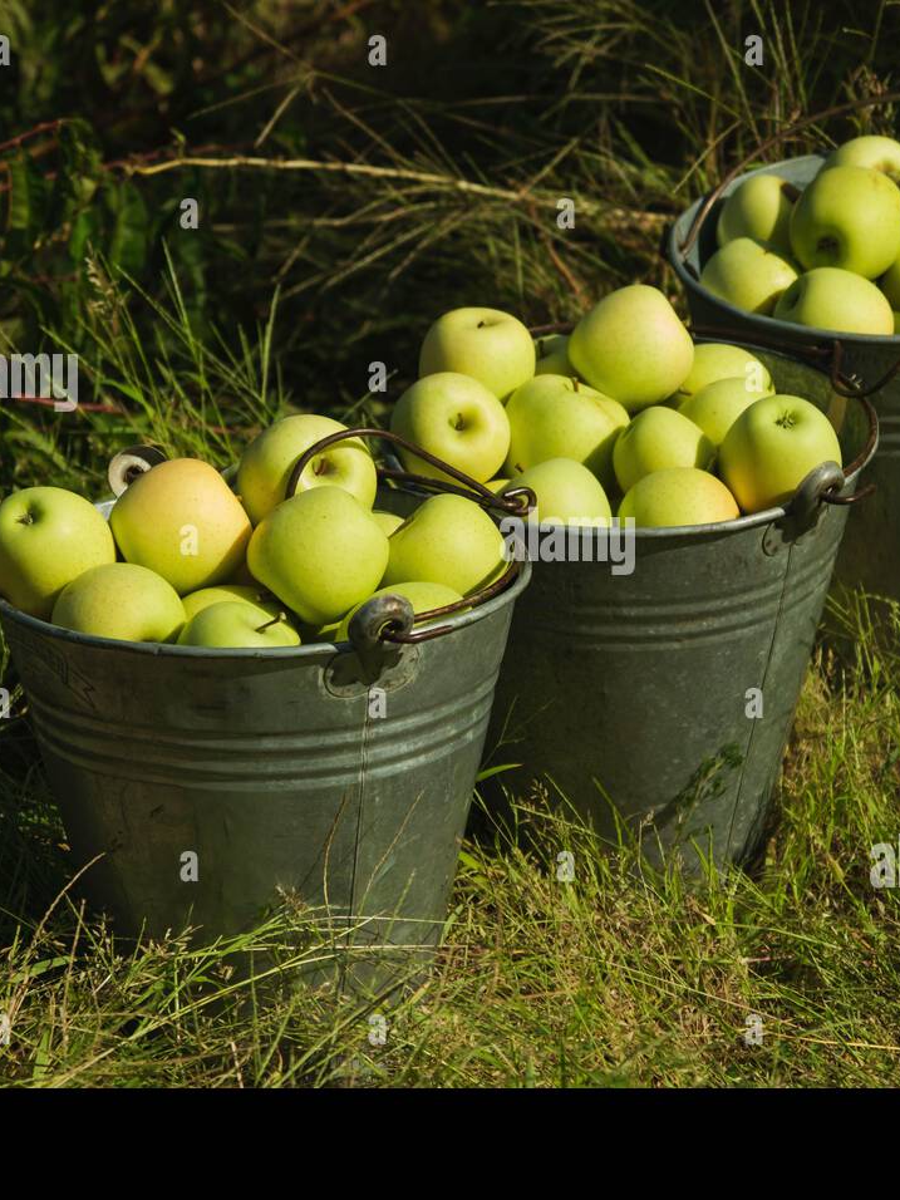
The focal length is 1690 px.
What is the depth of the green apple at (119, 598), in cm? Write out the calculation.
Edges: (53, 602), (186, 616)
Real span ≈ 16.1 cm
Span in pixels = √((186 − 53)² + (616 − 602)²) = 134 px
Depth = focal length × real span ÷ span in pixels = 1690 × 16.1 ÷ 134 = 203.1 cm
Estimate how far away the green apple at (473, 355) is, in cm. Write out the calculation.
Edges: (419, 354), (536, 354)
Real span ≈ 18.2 cm
Span in pixels = 536 − 419 = 117 px
Depth = focal length × real span ÷ span in pixels = 1690 × 18.2 ÷ 117 = 262.9 cm
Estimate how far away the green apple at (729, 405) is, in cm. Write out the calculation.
Edges: (711, 444), (768, 388)
Real span ≈ 12.3 cm
Span in pixels = √((768 − 711)² + (444 − 388)²) = 80 px
Depth = focal length × real span ÷ span in pixels = 1690 × 12.3 ÷ 80 = 259.8 cm
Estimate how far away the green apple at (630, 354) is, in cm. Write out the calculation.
Edges: (598, 301), (664, 400)
Real span ≈ 18.6 cm
Span in pixels = √((664 − 598)² + (400 − 301)²) = 119 px
Depth = focal length × real span ÷ span in pixels = 1690 × 18.6 ÷ 119 = 264.2 cm
